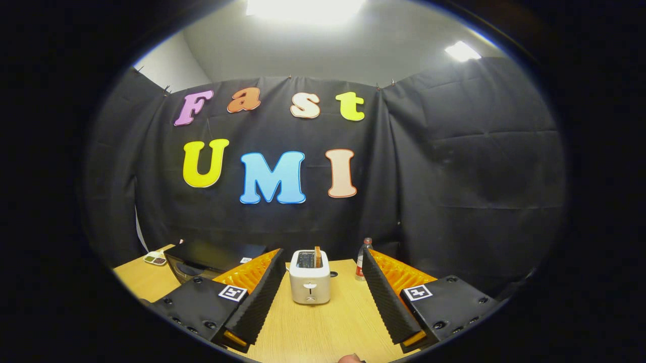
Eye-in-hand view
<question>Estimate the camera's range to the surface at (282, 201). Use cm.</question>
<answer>about 88.6 cm</answer>
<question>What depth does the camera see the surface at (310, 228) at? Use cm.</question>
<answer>about 91.1 cm</answer>
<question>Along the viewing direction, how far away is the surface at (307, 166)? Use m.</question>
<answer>about 0.944 m</answer>
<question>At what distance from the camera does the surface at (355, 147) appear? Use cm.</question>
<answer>about 103.5 cm</answer>
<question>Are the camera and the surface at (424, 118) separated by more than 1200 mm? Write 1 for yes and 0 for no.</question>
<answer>0</answer>
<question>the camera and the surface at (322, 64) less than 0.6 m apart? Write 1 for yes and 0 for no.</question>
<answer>0</answer>
